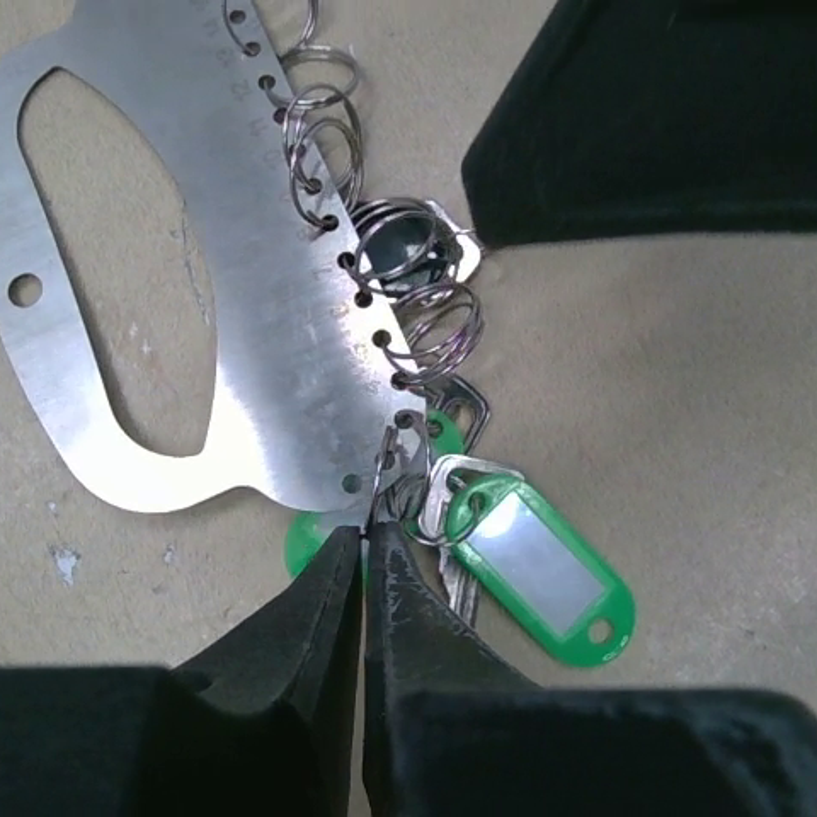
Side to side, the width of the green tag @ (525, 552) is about 0.9 in.
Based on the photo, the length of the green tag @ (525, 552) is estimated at 1.9 in.
